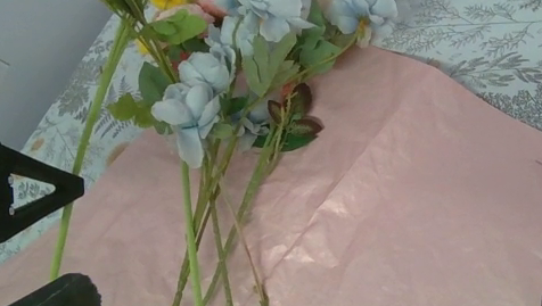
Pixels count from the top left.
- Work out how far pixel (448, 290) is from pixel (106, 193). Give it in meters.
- Roughly 0.395 meters in a straight line.
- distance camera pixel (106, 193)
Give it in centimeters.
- The depth is 57.9 centimeters.
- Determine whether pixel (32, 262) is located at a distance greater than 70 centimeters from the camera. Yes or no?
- No.
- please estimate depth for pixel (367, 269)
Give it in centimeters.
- 38.1 centimeters from the camera.
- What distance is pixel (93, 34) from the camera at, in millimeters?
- Pixel (93, 34) sits about 816 millimeters away.
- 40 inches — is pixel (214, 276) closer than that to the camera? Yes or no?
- Yes.
